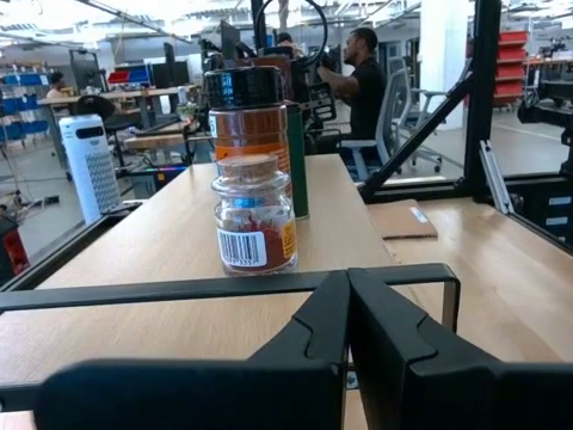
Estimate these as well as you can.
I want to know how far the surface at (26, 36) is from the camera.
The camera is 4.125 meters from the surface at (26, 36).
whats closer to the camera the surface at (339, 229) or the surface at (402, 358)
The surface at (402, 358) is in front.
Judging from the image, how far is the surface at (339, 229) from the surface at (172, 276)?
Straight line: 0.105 meters.
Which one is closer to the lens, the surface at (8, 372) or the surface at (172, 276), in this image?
The surface at (8, 372).
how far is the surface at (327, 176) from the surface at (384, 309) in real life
I'd say 0.321 meters.
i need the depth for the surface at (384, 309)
Its depth is about 0.076 meters.
